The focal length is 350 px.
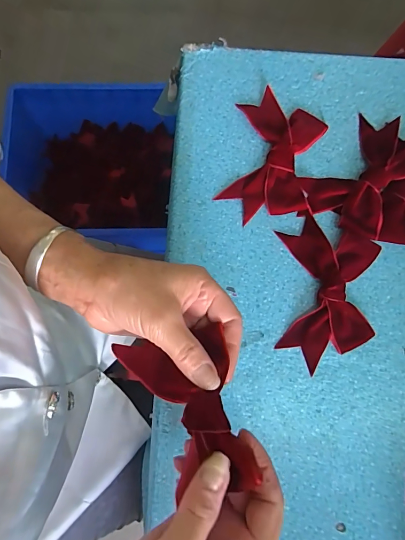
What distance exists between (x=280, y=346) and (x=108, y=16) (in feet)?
4.54

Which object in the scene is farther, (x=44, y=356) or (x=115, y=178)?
(x=115, y=178)

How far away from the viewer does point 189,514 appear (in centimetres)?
21.0

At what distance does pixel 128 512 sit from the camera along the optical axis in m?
0.40

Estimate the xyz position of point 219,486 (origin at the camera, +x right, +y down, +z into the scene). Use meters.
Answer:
(0.011, 0.134, 0.219)

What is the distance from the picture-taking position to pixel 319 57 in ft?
1.29

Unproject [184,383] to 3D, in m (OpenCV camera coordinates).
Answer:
(-0.013, 0.080, 0.249)

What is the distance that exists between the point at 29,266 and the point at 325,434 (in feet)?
0.96

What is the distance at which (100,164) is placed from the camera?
1.08 metres

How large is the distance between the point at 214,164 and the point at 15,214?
0.646 ft

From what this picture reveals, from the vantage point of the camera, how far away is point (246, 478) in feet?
0.74

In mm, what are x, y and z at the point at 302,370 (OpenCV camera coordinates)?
(94, 95, 333)

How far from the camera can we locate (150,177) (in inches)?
39.79

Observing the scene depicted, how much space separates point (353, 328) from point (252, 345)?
0.10 meters

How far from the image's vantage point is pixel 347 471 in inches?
12.49

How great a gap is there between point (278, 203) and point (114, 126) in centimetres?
88.0

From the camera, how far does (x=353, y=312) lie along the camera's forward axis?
0.34 metres

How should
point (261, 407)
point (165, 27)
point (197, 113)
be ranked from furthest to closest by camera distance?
point (165, 27)
point (197, 113)
point (261, 407)

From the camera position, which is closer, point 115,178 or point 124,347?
point 124,347

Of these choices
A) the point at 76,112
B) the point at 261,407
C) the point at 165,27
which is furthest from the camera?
the point at 165,27

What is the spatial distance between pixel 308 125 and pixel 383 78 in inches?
4.38

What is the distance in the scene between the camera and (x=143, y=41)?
1.21 metres

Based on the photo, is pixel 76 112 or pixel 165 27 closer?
pixel 76 112
